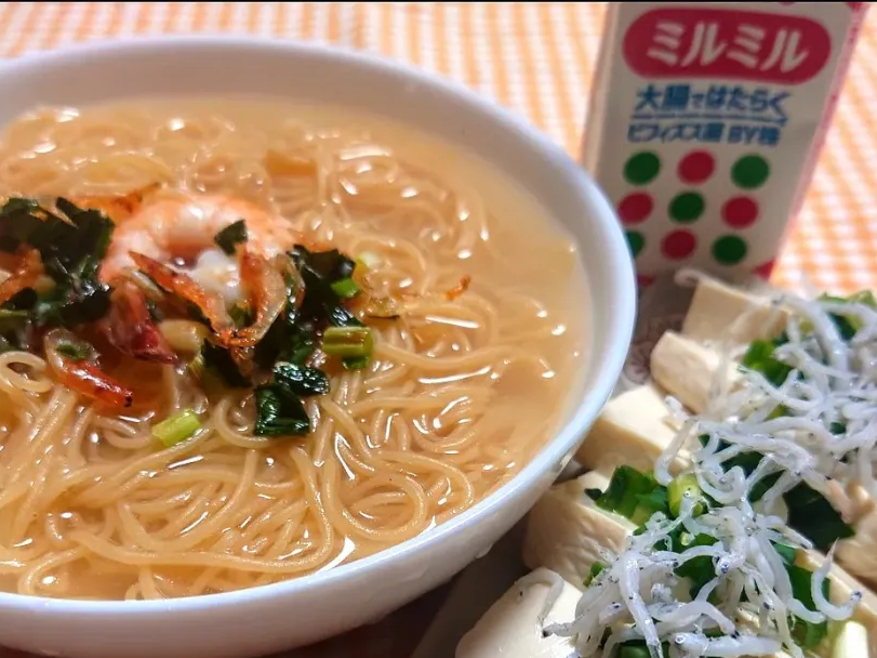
### How wide does the hand have to open to take the cooked shrimp at x=199, y=249 (cm)? Reply in plain English.
Edge to edge, the cooked shrimp at x=199, y=249 spans 3.5 cm.

### Pick the nearer of the green onion garnish at x=850, y=654 and the cooked shrimp at x=199, y=249. Reply in plain English.
When the green onion garnish at x=850, y=654 and the cooked shrimp at x=199, y=249 are compared by distance to the camera, the closer is the green onion garnish.

### Report the point-to-point distance between the block of tofu at x=572, y=529 and the green onion garnish at x=850, y=654. [cm] Reply in plain English.
Measured point to point, the block of tofu at x=572, y=529 and the green onion garnish at x=850, y=654 are 5.3 cm apart.

